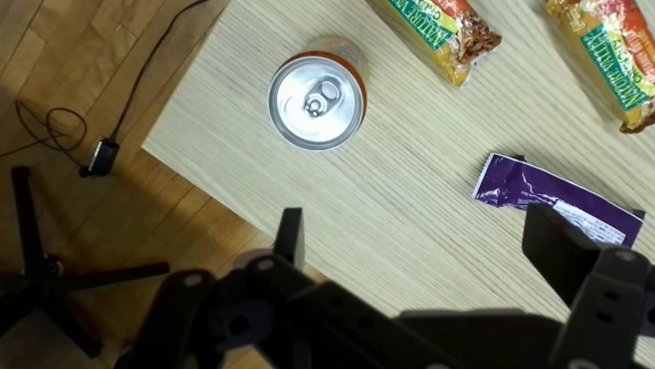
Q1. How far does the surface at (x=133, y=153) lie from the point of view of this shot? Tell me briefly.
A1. The depth is 119.1 cm.

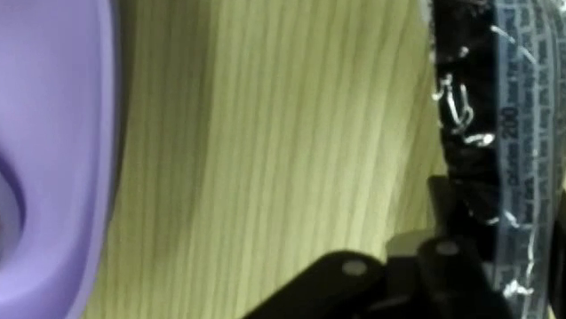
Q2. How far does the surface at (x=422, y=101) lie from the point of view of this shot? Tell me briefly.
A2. The depth is 21.0 cm.

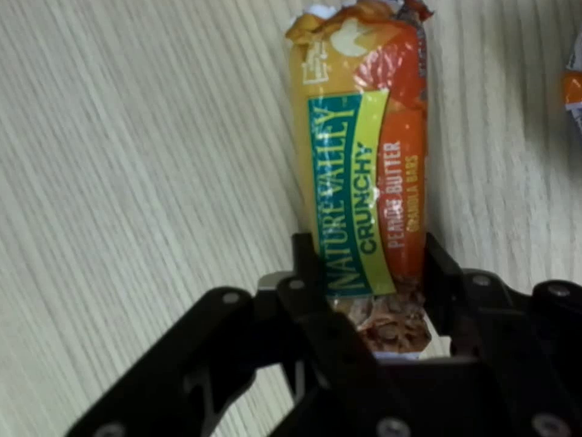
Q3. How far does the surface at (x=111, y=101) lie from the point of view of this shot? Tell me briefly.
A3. The depth is 16.5 cm.

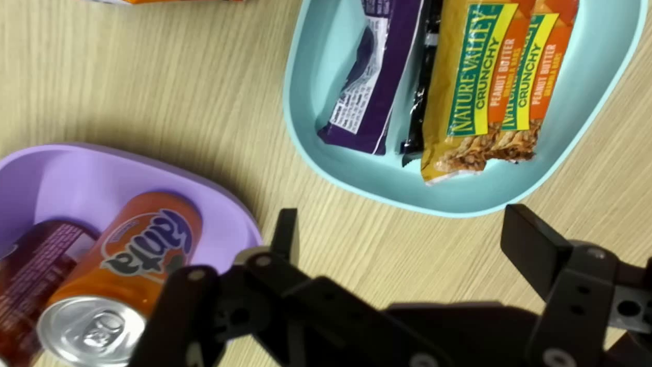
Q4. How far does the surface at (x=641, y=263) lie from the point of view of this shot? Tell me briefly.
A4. The depth is 33.0 cm.

